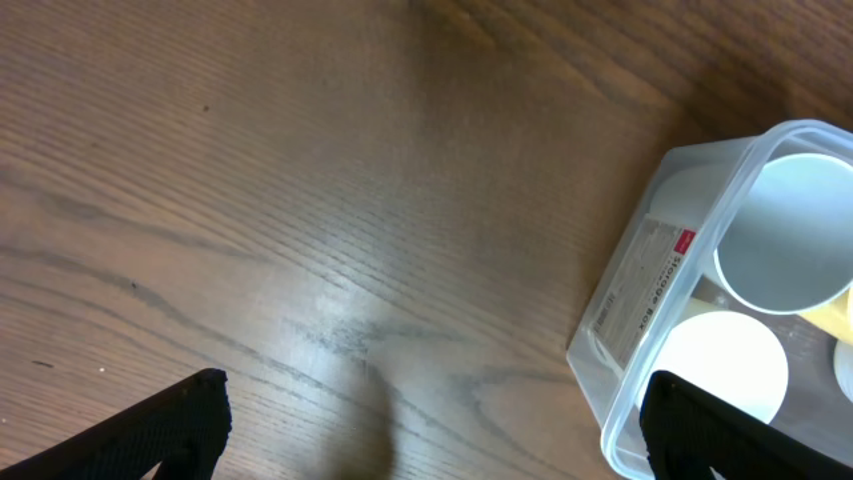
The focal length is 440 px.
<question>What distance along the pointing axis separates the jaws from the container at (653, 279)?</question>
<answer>It's 121 mm.</answer>
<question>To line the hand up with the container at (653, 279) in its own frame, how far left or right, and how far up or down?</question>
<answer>You'd move 116 mm to the right and 43 mm down.</answer>
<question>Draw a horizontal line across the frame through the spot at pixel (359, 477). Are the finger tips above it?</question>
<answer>Yes.</answer>
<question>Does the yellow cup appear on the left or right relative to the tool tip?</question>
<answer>Right for the yellow cup.</answer>
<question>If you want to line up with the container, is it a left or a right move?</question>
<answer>Should be right.</answer>
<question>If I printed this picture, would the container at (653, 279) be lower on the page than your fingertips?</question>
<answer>No.</answer>
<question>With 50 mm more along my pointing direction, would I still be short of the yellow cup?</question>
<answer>Yes.</answer>
